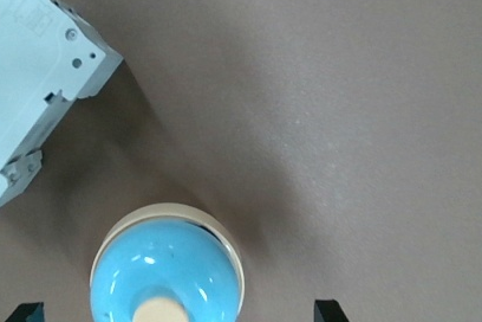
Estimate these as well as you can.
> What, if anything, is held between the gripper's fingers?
The gripper isn't holding anything.
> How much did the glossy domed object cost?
Can't tell from the photo.
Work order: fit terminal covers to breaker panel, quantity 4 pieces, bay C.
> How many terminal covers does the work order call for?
The work order calls for 4 pieces.
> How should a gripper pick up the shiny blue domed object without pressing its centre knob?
Grasp it gently by opposite sides of its rim, keeping clear of the knob on top.
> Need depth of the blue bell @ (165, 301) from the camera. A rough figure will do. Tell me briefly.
Around 16 cm.
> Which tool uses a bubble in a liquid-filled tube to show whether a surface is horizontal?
A spirit level does this.
